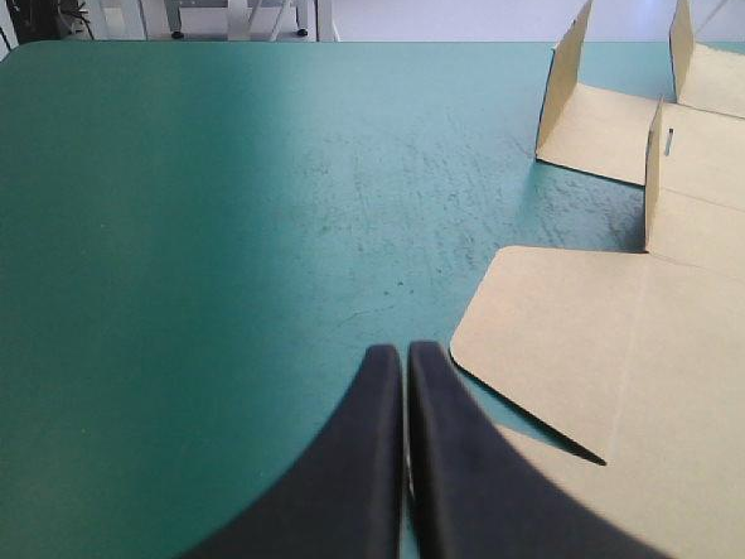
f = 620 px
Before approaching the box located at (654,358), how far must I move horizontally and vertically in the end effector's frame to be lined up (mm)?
Move the gripper 152 millimeters right and 134 millimeters down.
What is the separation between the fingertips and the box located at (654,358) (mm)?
About 297 millimeters from the box located at (654,358).
